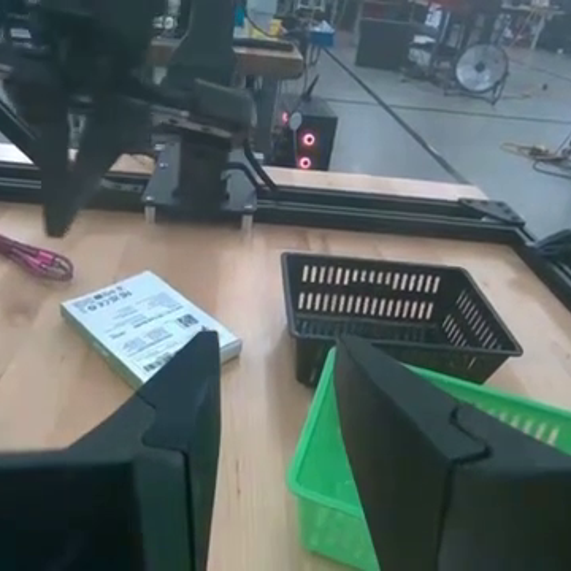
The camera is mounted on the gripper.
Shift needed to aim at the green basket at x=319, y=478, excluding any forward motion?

right by 3.1 centimeters, down by 14.2 centimeters

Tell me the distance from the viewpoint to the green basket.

about 27.9 centimeters

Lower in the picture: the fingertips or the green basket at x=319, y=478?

the green basket at x=319, y=478

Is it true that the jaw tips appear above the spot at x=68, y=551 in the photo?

yes

